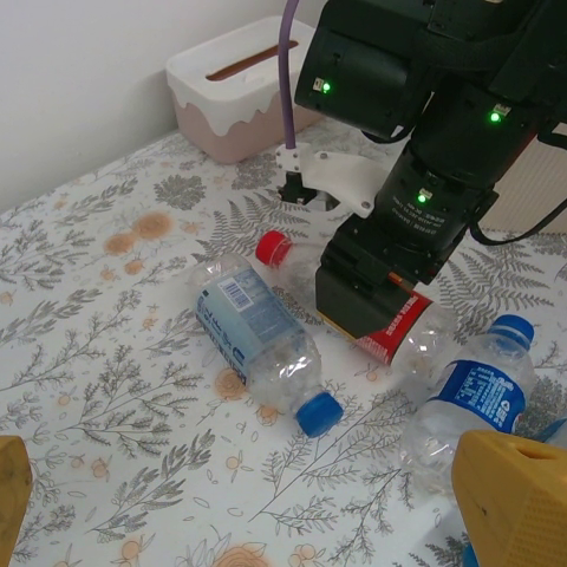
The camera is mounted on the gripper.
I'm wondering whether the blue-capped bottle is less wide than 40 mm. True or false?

False

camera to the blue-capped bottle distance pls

349 mm

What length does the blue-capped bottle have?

167 mm

